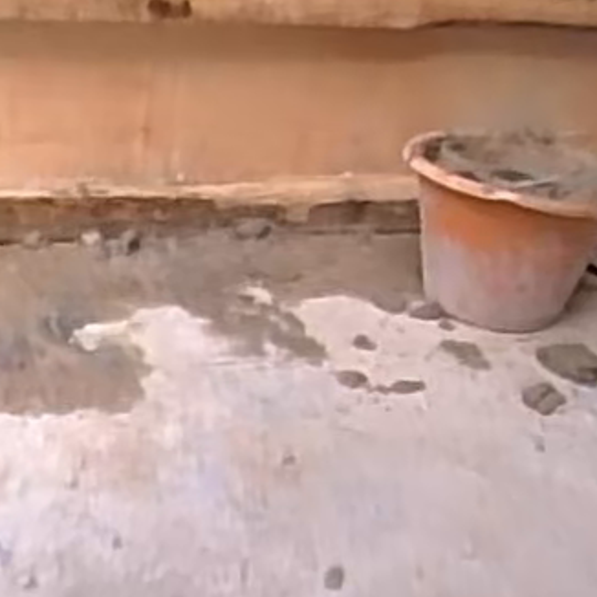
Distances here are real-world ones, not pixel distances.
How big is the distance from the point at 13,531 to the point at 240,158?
0.653 m

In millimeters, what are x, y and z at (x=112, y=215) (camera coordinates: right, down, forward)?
(-213, -95, 1463)

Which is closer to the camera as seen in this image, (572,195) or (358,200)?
(572,195)

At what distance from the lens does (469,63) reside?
61.42 inches

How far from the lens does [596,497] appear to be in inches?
43.64

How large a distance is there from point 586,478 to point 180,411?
0.373 m

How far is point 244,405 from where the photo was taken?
118.2 cm

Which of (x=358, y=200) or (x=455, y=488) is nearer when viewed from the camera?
(x=455, y=488)

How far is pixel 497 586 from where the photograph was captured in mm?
979

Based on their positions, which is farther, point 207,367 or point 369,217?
point 369,217

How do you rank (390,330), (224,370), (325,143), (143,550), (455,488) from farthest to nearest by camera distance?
(325,143)
(390,330)
(224,370)
(455,488)
(143,550)

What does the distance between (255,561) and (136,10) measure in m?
0.648

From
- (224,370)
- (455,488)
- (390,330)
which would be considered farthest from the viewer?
(390,330)

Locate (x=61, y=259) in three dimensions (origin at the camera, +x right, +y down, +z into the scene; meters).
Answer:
(-0.260, -0.043, 1.396)

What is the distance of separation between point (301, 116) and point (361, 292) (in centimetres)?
23.8

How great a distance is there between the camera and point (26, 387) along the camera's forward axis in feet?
3.845

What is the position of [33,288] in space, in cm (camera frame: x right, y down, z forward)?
(-27.8, -1.0, 133.5)

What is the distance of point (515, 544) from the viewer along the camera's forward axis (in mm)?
1031

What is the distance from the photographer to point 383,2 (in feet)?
4.789

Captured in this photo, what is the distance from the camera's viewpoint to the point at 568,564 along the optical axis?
3.364 feet

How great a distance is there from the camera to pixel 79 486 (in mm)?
1036

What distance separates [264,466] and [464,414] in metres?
0.227

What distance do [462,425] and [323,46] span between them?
51.8 centimetres
